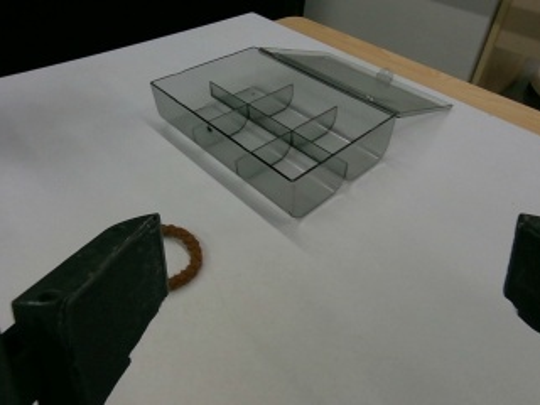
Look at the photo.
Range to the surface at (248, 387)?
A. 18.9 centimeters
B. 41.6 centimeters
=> A
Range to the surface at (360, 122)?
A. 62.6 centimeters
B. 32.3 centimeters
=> B
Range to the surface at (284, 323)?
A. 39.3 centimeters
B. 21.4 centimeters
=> B
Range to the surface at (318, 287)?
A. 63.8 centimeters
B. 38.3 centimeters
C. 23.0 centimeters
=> C
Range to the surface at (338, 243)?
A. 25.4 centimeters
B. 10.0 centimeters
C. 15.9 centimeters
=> A
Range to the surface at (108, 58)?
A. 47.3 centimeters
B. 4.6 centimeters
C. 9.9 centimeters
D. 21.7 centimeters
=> A
